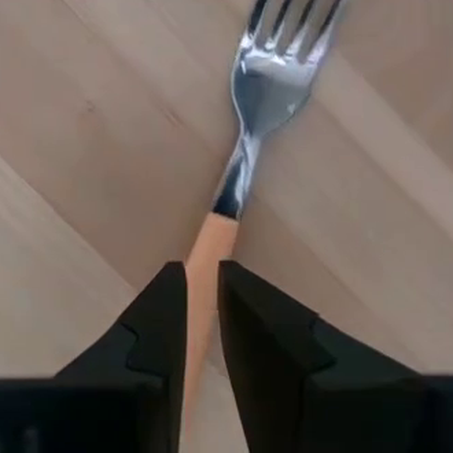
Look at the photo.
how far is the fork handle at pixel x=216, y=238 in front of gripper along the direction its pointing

2.1 cm.

